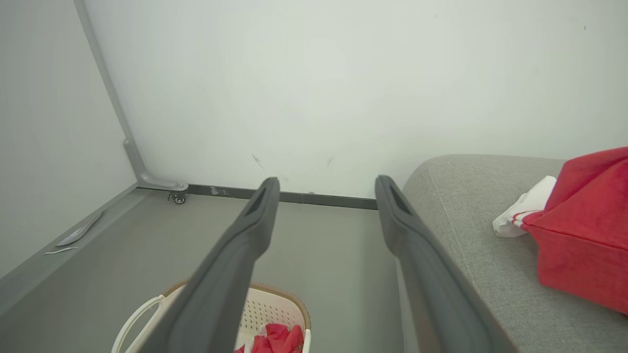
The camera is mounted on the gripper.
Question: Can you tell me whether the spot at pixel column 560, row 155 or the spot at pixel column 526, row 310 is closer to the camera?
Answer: That's the spot at pixel column 526, row 310.

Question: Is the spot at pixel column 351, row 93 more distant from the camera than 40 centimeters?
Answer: Yes.

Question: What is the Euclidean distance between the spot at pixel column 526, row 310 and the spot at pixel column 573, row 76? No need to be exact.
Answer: About 61 centimeters apart.

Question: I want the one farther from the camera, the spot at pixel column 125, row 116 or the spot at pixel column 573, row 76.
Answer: I'd go with the spot at pixel column 125, row 116.

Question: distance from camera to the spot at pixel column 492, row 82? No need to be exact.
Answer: About 58 centimeters.

